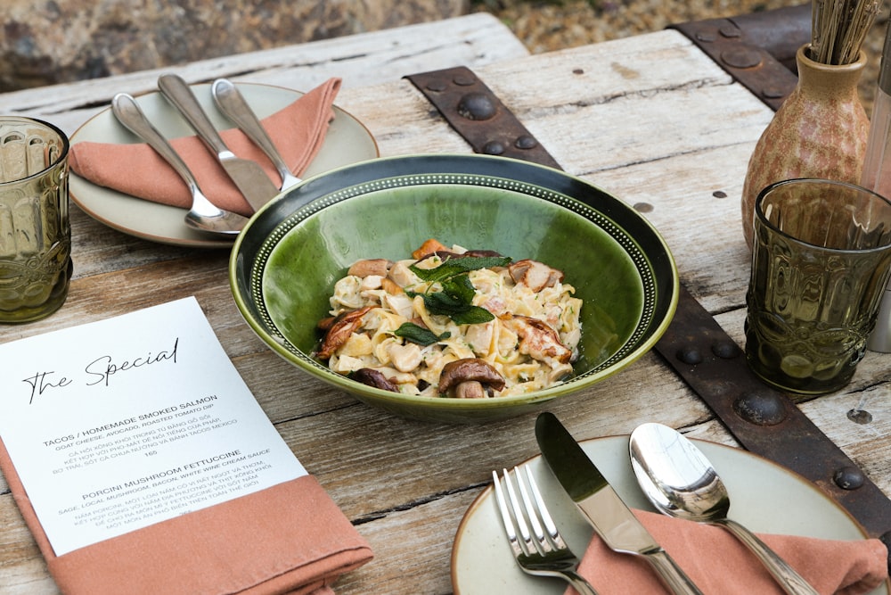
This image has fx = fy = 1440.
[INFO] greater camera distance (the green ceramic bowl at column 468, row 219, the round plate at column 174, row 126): The round plate
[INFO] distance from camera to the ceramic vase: 88.0 centimeters
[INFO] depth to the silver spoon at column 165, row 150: 99.7 centimeters
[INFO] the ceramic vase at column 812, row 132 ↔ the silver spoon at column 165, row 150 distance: 43.5 centimeters
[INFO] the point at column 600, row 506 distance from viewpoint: 74.7 centimeters
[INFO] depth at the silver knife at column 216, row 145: 100.9 centimeters
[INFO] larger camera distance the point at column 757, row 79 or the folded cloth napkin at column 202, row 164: The point at column 757, row 79
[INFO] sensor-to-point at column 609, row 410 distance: 83.7 centimeters
